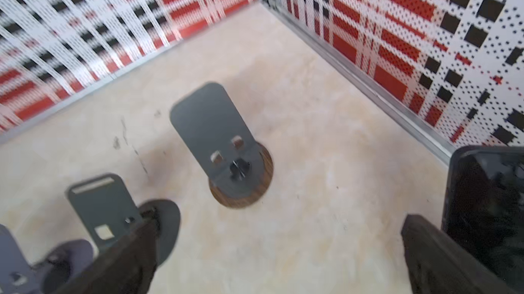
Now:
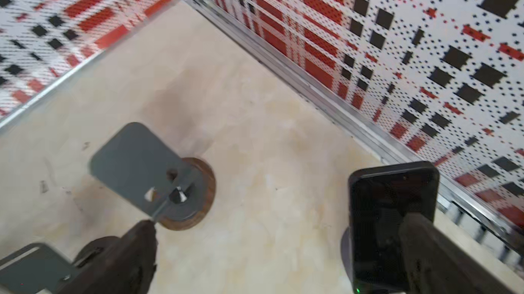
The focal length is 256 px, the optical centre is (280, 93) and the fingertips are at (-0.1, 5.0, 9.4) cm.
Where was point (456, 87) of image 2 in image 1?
out of view
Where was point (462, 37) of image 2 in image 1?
out of view
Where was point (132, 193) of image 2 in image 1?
[199, 152]
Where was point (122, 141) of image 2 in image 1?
[201, 97]
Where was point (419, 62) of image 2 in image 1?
out of view
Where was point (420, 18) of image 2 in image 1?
out of view
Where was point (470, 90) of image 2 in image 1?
out of view
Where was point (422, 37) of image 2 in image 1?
out of view
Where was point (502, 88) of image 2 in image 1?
out of view
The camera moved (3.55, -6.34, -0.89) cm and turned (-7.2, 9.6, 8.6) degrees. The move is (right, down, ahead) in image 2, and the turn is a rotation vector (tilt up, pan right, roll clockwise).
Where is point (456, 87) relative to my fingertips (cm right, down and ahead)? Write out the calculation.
In image 1: out of view, so can't triangulate
Estimated depth ≈ 27.6 cm
Right of the camera = (x − centre x) × depth ÷ focal length = (456 − 280) × 27.6 ÷ 256 = 19.0 cm
Down from the camera = (y − centre y) × depth ÷ focal length = (87 − 93) × 27.6 ÷ 256 = -0.6 cm
From the fingertips = (right, down, depth) − fingertips = (19.0, -0.6, 27.6) − (-0.1, 5.0, 9.4) = (19.1, -5.6, 18.2) cm
Between the fingers? no
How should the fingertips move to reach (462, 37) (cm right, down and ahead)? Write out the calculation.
In image 1: out of view, so can't triangulate
Estimated depth ≈ 23.3 cm
Right of the camera ≈ 16.6 cm
Down from the camera ≈ -4.8 cm
From the fingertips = (right, down, depth) − fingertips = (16.6, -4.8, 23.3) − (-0.1, 5.0, 9.4) = (16.7, -9.8, 13.9) cm
Between the fingers? no
